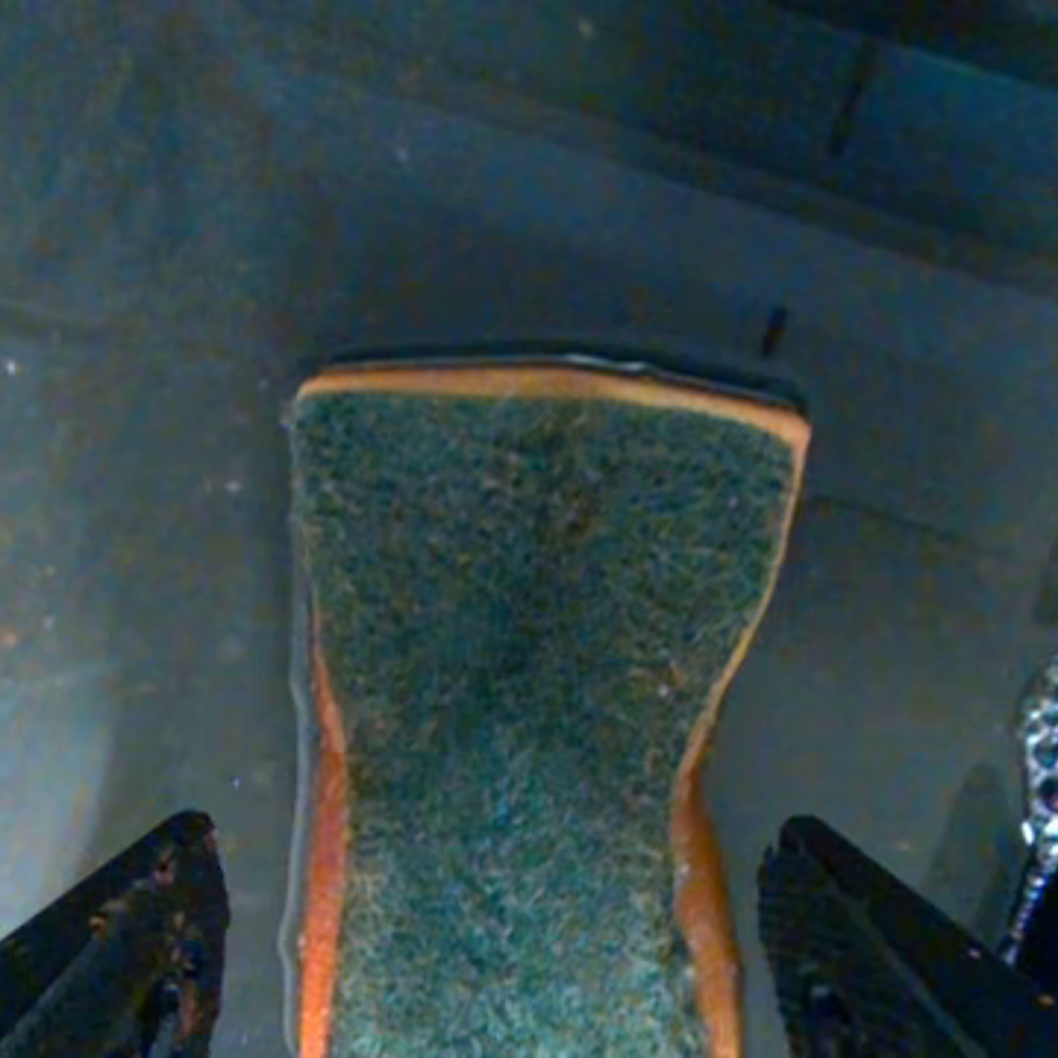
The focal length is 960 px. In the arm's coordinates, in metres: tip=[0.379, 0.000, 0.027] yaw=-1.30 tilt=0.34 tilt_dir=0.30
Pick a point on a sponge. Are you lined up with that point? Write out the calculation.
Sponge: pixel (548, 504)
Going straight down, the gripper lands at: (483, 847)
Gap right in the picture ~ 0.006 m
Gap up in the picture ~ 0.037 m
Picture right, in the arm's axes = (cos(yaw), sin(yaw)) = (cos(-1.30), sin(-1.30)) = (0.267, -0.964)
Picture up, in the arm's axes = (-sin(yaw), cos(yaw)) = (0.964, 0.267)
Move = gap right * picture right + gap up * picture up = 0.006 * (0.267, -0.964) + 0.037 * (0.964, 0.267) = (0.037, 0.004) m
Goal = tip + move = (0.379, 0.000) + (0.037, 0.004) = (0.416, 0.004) m
Distance to move = sqrt(0.037**2 + 0.004**2) = 0.037 m
Lined up (within 0.02 m)? 0.037 >= 0.02, so no
